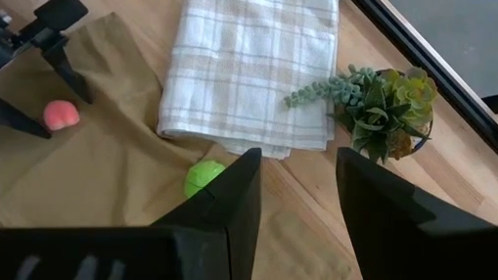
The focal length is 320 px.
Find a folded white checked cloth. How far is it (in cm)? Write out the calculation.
Position in the image: (258, 46)
Edge pixels: (176, 35), (335, 72)
Apparent size = √((335 - 176)² + (72 - 35)²) = 163 px
Physical size ≈ 20.2 cm
Distance = focal length · physical size / apparent size = 320 · 20.2 / 163 = 39.7 cm
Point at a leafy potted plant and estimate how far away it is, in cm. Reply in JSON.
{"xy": [384, 106], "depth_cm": 32.9}
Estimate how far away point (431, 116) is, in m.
0.355
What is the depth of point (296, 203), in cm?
38.8
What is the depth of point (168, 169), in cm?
36.6
